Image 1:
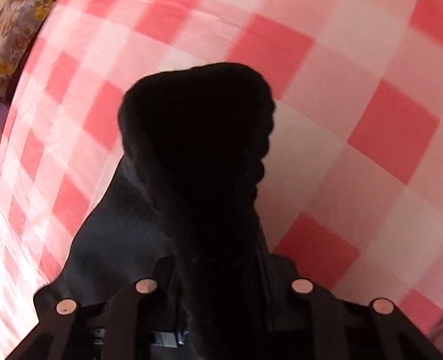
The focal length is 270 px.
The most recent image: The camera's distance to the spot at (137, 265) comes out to 17 centimetres.
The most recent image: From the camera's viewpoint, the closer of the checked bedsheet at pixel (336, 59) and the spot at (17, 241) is the checked bedsheet at pixel (336, 59).
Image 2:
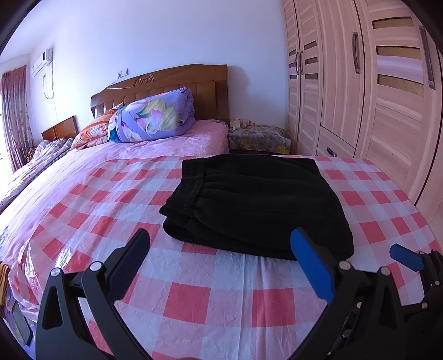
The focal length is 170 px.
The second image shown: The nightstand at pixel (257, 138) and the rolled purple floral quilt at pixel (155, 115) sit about 90 centimetres from each other.
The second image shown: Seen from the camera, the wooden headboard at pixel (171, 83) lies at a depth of 153 centimetres.
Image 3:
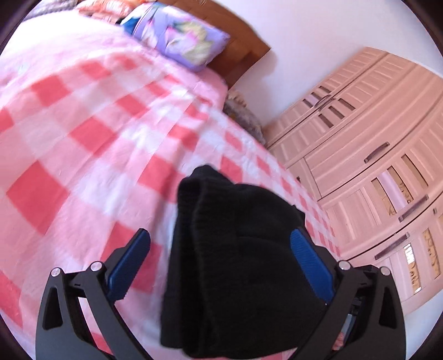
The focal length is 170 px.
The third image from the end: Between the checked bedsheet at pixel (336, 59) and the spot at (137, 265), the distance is 19 centimetres.
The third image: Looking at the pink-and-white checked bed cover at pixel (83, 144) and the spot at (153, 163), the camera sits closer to the pink-and-white checked bed cover at pixel (83, 144).
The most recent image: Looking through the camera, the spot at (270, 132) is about 176 centimetres away.
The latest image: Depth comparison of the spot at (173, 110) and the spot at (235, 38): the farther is the spot at (235, 38).
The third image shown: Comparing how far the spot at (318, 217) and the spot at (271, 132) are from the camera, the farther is the spot at (271, 132).
